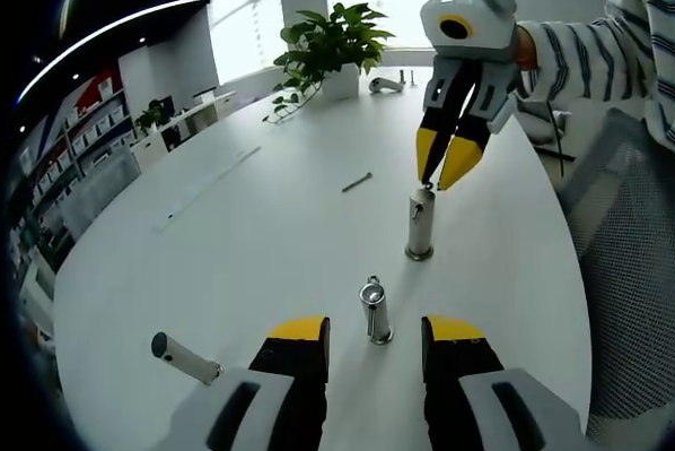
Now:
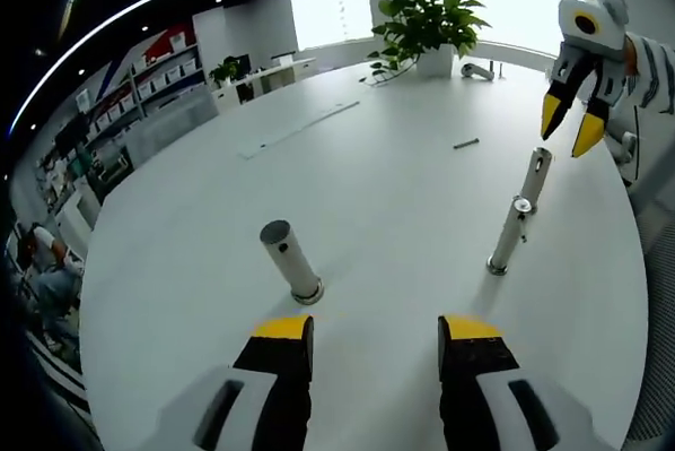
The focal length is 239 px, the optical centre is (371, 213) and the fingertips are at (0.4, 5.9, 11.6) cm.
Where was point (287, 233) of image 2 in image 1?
[166, 345]
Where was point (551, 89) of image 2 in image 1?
[425, 120]
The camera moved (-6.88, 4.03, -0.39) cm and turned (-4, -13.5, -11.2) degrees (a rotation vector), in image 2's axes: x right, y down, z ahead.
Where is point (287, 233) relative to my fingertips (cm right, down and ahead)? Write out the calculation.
Same point in image 1: (166, 345)
Lens distortion: too large to triangulate
Estimated depth ≈ 12.6 cm
Right of the camera ≈ -4.7 cm
Down from the camera ≈ 1.1 cm
From the fingertips = (right, down, depth) - fingertips = (-4.7, 1.1, 12.6) - (0.4, 5.9, 11.6) = (-5.1, -4.8, 1.0) cm
Between the fingers? no
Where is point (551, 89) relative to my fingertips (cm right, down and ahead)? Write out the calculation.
Same point in image 1: (425, 120)
Lens distortion: too large to triangulate
Estimated depth ≈ 17.1 cm
Right of the camera ≈ 18.7 cm
Down from the camera ≈ -12.9 cm
From the fingertips = (right, down, depth) - fingertips = (18.7, -12.9, 17.1) - (0.4, 5.9, 11.6) = (18.3, -18.8, 5.5) cm
Between the fingers? no
